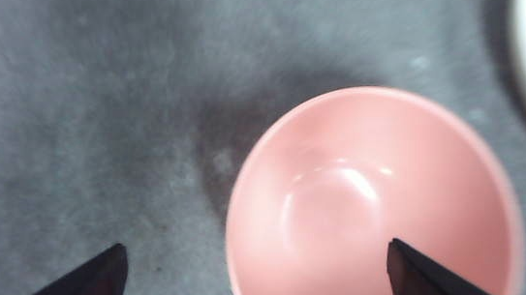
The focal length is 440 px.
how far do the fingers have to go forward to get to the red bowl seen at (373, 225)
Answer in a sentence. Only counting the approach direction, the red bowl seen at (373, 225) is forward of the fingertip plane by 89 mm.
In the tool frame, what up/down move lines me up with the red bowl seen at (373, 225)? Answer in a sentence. The gripper's vertical error to the red bowl seen at (373, 225), expressed in its own frame, is 43 mm down.
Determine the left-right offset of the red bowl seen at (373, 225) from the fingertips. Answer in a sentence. To be in line with the red bowl seen at (373, 225), the fingertips should slide 56 mm right.
